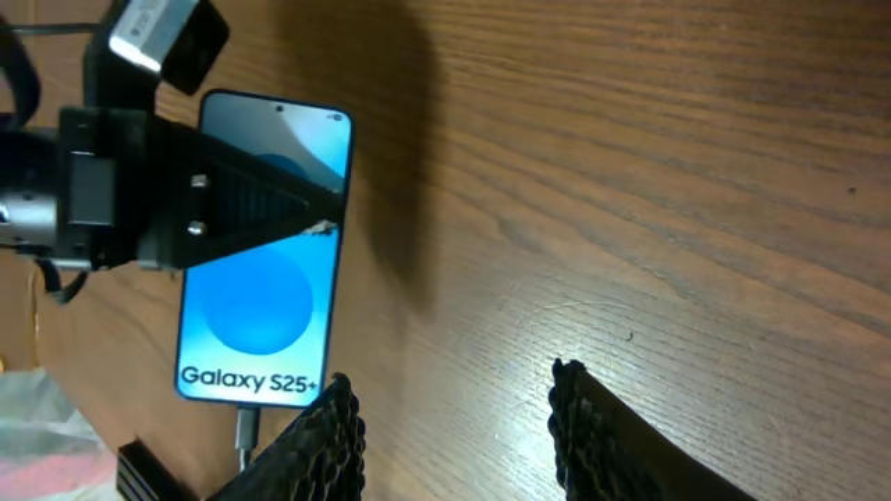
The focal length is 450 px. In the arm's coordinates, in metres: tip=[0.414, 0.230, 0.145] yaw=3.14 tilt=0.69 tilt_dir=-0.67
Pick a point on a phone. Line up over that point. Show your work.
Phone: at (258, 294)
Going straight down, the gripper lands at: (611, 314)
Offset right in the picture ≈ -0.152 m
Offset up in the picture ≈ 0.009 m
Picture right, in the arm's axes = (cos(yaw), sin(yaw)) = (cos(3.14), sin(3.14)) = (-1.000, 0.002)
Picture up, in the arm's axes = (-sin(yaw), cos(yaw)) = (-0.002, -1.000)
Move = offset right * picture right + offset up * picture up = -0.152 * (-1.000, 0.002) + 0.009 * (-0.002, -1.000) = (0.152, -0.009) m
New position = tip + move = (0.414, 0.230) + (0.152, -0.009) = (0.566, 0.221) m
Length of the move = sqrt(0.152^2 + (-0.009)^2) = 0.152 m
Already lined up (within 0.02 m)? 0.152 >= 0.02, so no
